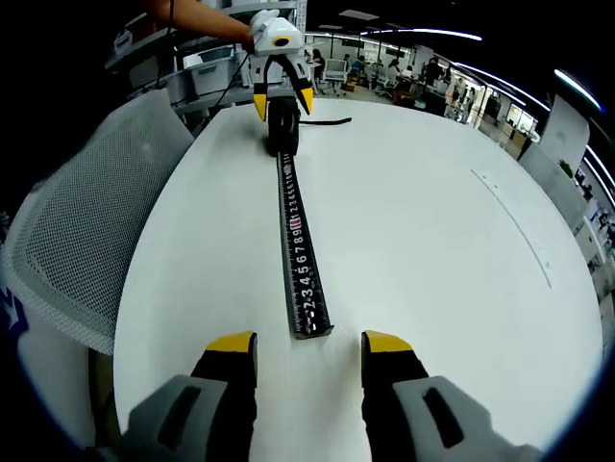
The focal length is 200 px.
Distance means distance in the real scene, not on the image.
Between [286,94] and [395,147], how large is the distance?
2.797 feet

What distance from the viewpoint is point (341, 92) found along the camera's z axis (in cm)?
358.4

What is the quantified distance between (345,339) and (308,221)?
11.5cm

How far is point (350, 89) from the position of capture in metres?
3.81

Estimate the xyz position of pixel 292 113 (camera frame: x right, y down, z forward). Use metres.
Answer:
(-0.025, -0.172, 0.243)

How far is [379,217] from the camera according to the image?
0.682ft

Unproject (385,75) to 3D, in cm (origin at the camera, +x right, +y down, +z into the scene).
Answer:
(178.6, -386.2, 345.2)

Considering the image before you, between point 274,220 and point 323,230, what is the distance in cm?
5.0

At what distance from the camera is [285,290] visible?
6.07 inches

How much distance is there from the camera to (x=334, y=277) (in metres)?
0.16

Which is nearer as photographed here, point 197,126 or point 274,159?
point 274,159

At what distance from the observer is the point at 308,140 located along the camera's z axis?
0.32 meters

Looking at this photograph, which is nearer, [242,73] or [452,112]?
[242,73]

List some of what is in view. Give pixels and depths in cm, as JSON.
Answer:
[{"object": "case", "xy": [281, 129], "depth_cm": 25.1}, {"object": "blade", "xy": [296, 241], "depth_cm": 17.2}]

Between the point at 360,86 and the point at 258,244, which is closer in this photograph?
the point at 258,244

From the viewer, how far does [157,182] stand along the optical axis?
267 mm

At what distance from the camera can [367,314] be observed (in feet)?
0.47

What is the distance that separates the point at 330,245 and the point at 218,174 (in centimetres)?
19.0
